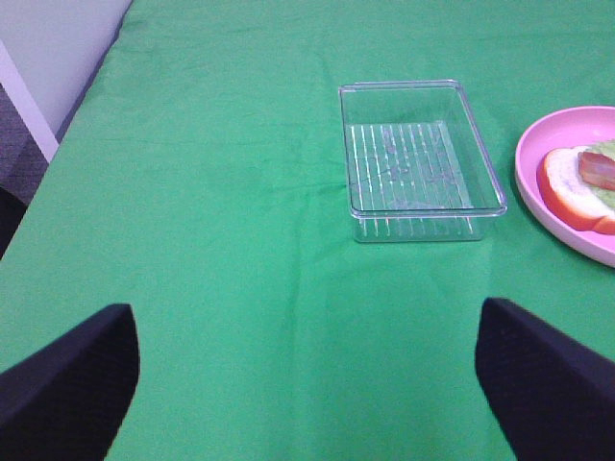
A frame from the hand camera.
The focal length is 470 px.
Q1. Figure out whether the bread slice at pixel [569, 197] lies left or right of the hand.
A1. right

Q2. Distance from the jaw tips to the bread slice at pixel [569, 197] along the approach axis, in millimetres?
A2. 314 mm

